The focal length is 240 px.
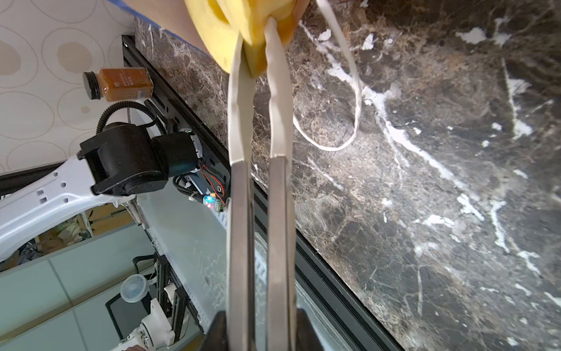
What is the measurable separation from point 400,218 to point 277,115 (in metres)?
0.16

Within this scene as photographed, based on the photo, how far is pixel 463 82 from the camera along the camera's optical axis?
162 mm

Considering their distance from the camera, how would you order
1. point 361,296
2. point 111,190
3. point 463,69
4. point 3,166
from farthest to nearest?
point 3,166 > point 111,190 > point 361,296 > point 463,69

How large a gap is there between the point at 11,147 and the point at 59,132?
0.09 meters

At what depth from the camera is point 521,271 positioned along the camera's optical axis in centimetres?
16.6

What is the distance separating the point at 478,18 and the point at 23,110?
0.69 metres

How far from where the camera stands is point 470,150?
0.550 feet

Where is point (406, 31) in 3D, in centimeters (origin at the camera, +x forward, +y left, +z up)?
(17.4, -8.4, 9.1)

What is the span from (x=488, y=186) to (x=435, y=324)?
12.2 cm

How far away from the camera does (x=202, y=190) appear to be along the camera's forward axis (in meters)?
0.41

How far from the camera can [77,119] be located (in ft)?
1.72

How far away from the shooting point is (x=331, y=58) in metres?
0.21

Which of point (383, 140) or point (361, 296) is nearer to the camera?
point (383, 140)

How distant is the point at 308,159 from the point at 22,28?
0.53 m

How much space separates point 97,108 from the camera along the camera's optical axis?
542 mm

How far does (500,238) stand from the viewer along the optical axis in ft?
0.55

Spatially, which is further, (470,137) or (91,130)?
(91,130)

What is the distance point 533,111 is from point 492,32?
0.05 meters

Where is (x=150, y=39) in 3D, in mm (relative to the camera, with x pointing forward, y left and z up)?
(418, 231, 225)

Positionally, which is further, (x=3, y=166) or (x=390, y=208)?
(x=3, y=166)

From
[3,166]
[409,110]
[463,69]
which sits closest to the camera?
[463,69]

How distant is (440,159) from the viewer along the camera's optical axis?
18.0 cm

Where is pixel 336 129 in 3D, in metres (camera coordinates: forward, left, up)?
(0.227, -0.051, 0.039)
